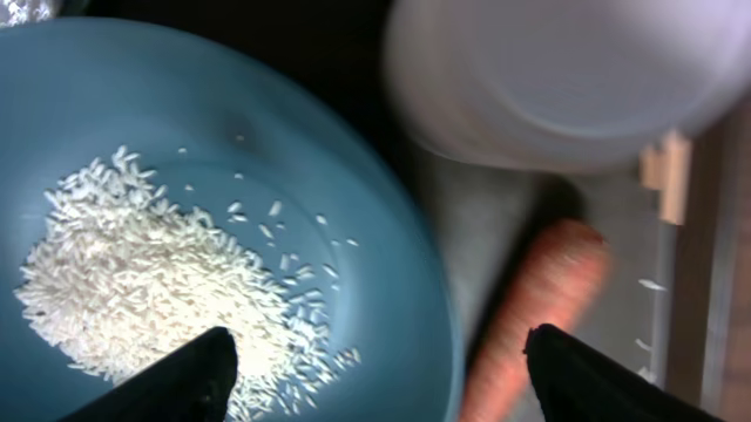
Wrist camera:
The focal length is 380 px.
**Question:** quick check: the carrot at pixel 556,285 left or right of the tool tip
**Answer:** Right.

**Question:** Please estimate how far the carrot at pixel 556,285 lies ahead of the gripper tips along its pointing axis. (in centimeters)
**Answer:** 4.0cm.

